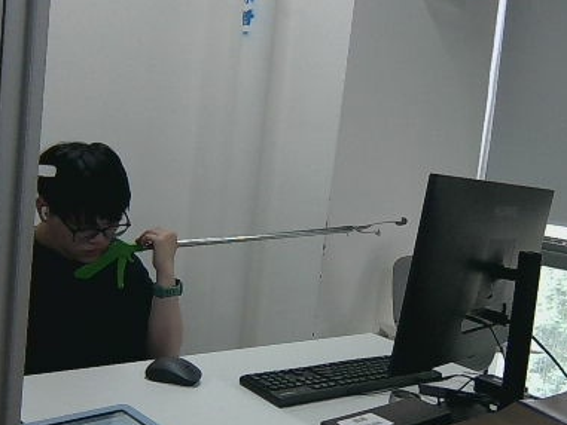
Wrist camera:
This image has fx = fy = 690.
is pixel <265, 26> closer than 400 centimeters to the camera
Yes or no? Yes.
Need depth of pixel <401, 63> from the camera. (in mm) 2559 millimeters.
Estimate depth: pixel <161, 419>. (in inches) 44.6 inches.
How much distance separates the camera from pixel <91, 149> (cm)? 152.8 centimeters.
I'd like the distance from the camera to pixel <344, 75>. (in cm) 237.7 centimeters.
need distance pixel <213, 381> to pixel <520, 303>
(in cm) 60.2 centimeters.
